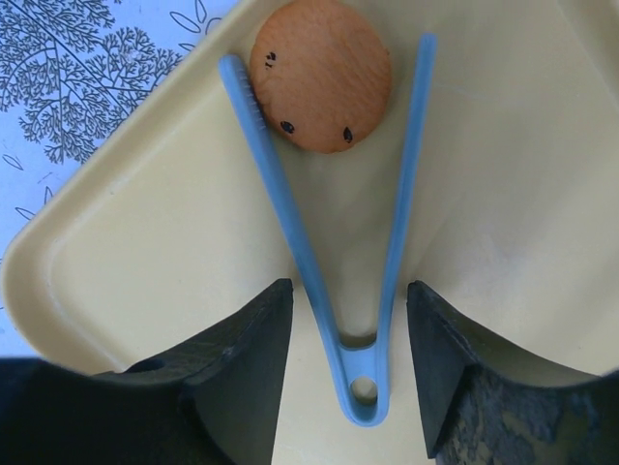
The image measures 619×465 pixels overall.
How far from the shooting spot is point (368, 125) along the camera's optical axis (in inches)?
5.01

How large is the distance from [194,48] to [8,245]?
9.7 centimetres

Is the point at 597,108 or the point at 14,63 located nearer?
the point at 597,108

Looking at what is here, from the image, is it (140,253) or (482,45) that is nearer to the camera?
(482,45)

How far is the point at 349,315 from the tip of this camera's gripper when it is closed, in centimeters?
1.4

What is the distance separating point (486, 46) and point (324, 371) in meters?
0.13

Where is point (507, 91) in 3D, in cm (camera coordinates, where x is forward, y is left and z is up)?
(12.2, -6.0, 4.3)

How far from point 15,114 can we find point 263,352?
0.12 m

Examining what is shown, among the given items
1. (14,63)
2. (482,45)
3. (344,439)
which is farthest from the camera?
(344,439)

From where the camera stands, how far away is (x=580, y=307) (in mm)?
141

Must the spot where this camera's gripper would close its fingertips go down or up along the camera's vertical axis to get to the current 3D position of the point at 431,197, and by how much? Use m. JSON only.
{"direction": "up", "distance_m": 0.032}

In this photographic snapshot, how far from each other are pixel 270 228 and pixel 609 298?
0.406ft

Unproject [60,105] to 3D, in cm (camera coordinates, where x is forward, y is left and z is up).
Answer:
(14.9, 8.3, 4.3)

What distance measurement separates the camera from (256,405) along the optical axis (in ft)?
0.32

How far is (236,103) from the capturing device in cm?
13.0

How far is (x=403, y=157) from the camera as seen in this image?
0.13m

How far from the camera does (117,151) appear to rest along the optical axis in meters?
0.14

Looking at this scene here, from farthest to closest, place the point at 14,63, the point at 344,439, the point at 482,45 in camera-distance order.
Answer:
the point at 344,439
the point at 14,63
the point at 482,45

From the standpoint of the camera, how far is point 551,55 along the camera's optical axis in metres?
0.12

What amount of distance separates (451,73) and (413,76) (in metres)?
0.01

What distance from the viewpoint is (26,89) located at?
149 mm

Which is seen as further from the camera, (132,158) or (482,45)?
(132,158)

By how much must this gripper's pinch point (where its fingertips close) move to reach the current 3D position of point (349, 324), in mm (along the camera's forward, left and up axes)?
(10, -1, -15)

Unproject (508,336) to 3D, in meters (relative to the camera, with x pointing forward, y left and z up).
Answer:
(0.149, -0.075, -0.039)

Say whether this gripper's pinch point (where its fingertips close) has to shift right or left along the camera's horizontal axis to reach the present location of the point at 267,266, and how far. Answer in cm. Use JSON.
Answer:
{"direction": "left", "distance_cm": 2.9}

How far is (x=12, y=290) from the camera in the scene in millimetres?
167

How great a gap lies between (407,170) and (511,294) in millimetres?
59
